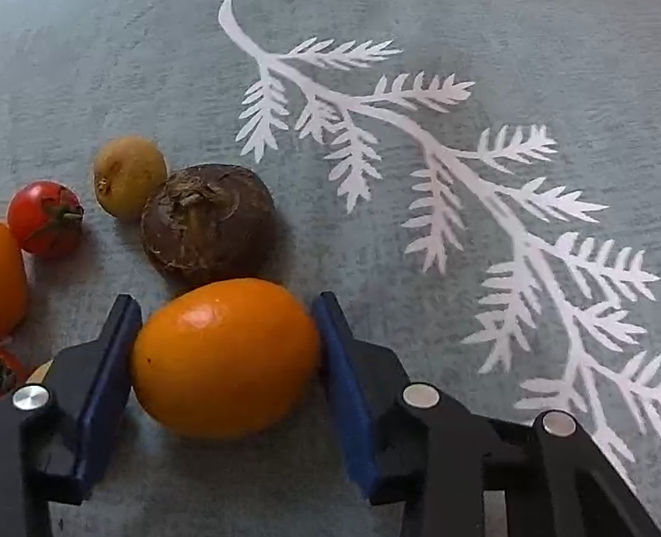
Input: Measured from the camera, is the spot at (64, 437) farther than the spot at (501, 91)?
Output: no
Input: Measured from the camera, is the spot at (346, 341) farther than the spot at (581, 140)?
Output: no
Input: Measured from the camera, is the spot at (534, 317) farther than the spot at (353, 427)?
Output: yes
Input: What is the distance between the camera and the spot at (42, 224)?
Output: ~13.4 centimeters
